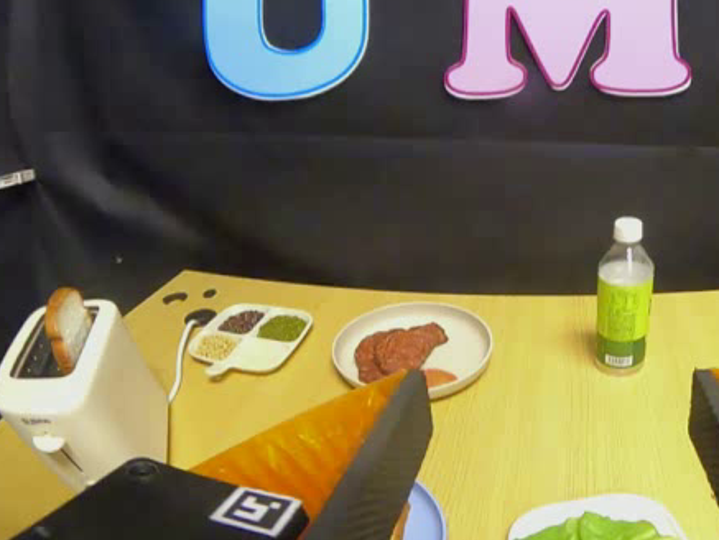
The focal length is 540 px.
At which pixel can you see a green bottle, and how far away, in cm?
(624, 298), 51.5 cm

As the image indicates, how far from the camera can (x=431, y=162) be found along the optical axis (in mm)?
794

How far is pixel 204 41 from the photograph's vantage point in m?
0.821

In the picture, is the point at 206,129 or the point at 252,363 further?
the point at 206,129

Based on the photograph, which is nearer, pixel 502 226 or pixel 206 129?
pixel 502 226

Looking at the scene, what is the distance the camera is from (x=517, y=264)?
83.4 cm

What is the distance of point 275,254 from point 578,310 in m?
0.528

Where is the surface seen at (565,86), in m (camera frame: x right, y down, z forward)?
(0.279, -0.294, 0.672)

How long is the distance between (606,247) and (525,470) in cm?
46.1

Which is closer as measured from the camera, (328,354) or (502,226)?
(328,354)

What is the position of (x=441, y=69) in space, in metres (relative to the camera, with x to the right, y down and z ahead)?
(0.106, -0.325, 0.719)

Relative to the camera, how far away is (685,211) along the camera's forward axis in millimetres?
705

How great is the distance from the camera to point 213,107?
34.38 inches

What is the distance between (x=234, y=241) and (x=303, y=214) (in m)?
0.168

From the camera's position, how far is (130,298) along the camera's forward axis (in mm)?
1161

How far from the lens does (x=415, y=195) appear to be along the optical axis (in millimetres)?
829

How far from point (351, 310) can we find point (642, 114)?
553 mm

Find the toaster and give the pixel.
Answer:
(83, 405)

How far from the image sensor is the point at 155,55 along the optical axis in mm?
867

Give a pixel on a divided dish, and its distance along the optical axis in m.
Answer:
[252, 336], 0.761 m
